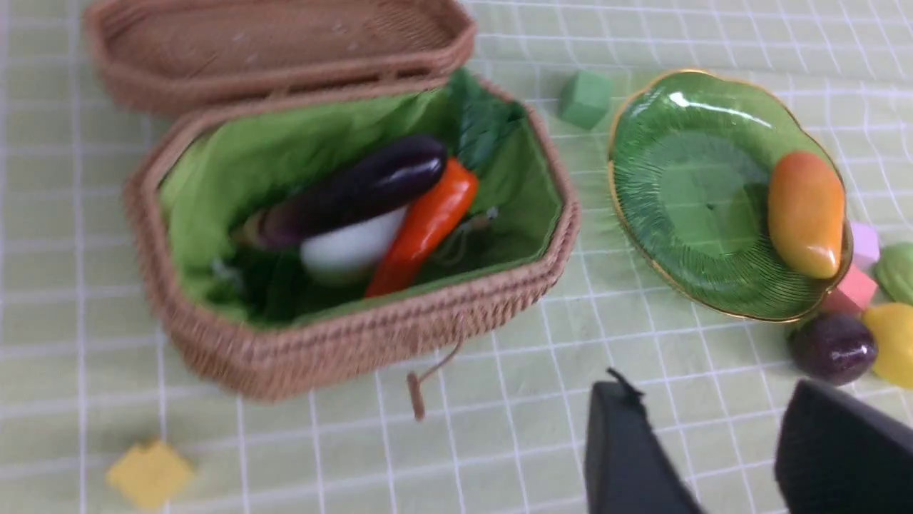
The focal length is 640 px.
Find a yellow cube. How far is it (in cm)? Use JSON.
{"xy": [150, 473], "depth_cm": 39.1}
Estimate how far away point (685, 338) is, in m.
0.586
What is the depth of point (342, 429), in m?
0.469
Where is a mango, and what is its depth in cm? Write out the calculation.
Position in the image: (807, 195)
Edge pixels: (802, 273), (809, 152)
Size in the image = √((809 - 802)² + (273 - 152)²) = 121 px
Physical size ≈ 11.4 cm
Depth = focal length · physical size / size in the image = 640 · 11.4 / 121 = 60.3 cm
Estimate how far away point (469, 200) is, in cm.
44.7
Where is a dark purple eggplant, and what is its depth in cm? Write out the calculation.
Position in the image: (362, 191)
Edge pixels: (255, 246), (446, 150)
Size in the image = √((446 - 255)² + (246 - 150)²) = 214 px
Physical size ≈ 14.5 cm
Depth = focal length · physical size / size in the image = 640 · 14.5 / 214 = 43.4 cm
